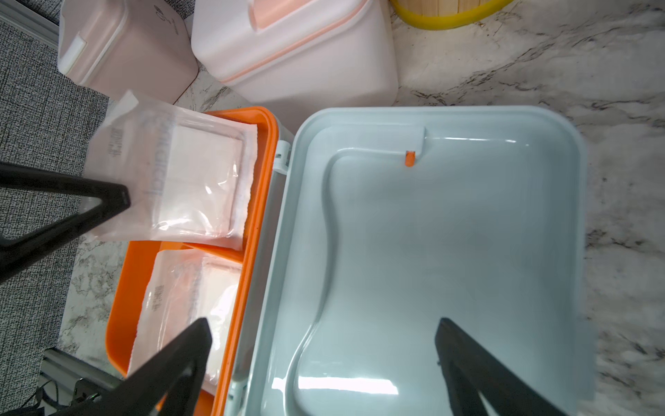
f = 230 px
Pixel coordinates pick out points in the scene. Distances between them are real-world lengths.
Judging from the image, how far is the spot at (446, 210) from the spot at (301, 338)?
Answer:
Somewhere around 0.122m.
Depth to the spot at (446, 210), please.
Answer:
Estimated at 0.147m.
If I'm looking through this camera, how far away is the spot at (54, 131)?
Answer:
It's roughly 0.604m from the lens.
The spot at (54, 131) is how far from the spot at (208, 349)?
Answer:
Estimated: 0.863m.
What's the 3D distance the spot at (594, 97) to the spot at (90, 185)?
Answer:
About 0.378m.
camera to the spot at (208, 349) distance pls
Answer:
Roughly 0.092m from the viewpoint.
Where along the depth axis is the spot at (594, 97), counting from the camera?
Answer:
I'd estimate 0.193m.
